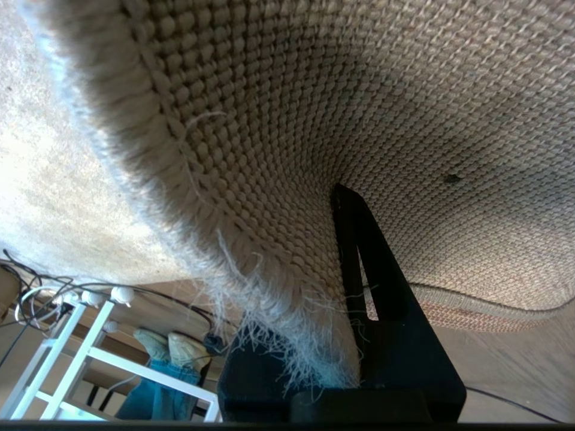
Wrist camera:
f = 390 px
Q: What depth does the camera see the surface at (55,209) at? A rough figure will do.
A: 0.59 m
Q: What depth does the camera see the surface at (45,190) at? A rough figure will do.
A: 0.54 m
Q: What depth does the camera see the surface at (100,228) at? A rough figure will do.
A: 0.61 m
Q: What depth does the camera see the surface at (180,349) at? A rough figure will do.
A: 1.28 m
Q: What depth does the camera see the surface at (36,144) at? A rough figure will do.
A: 0.43 m
